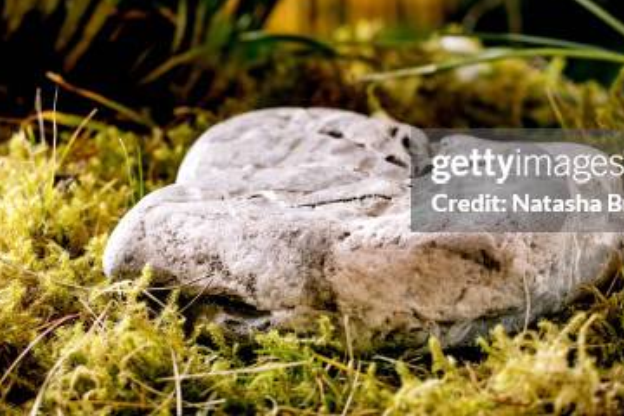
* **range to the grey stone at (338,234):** 479 mm
